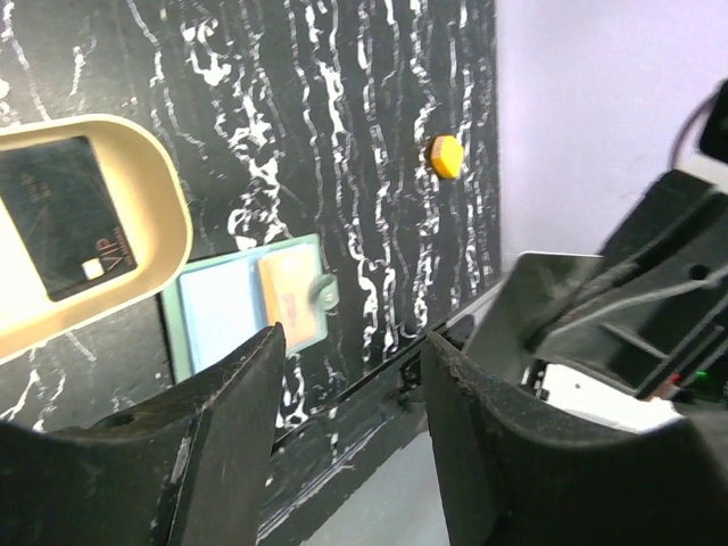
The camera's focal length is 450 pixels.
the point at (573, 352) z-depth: 18.7 centimeters
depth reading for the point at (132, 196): 28.0 centimeters
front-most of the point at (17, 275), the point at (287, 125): the point at (17, 275)
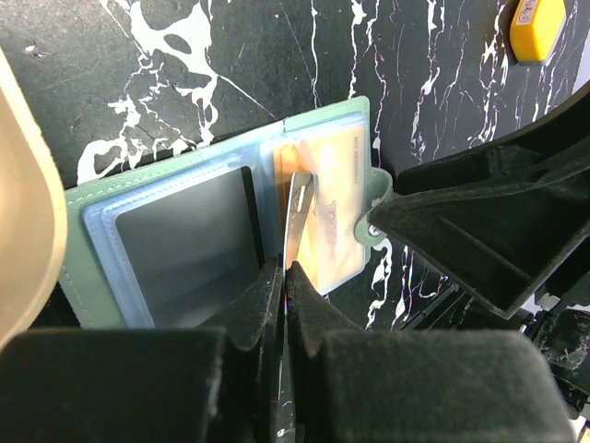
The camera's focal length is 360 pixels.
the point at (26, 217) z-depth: 8.9 centimeters
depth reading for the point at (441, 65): 22.9 centimeters
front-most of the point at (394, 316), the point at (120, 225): the point at (120, 225)
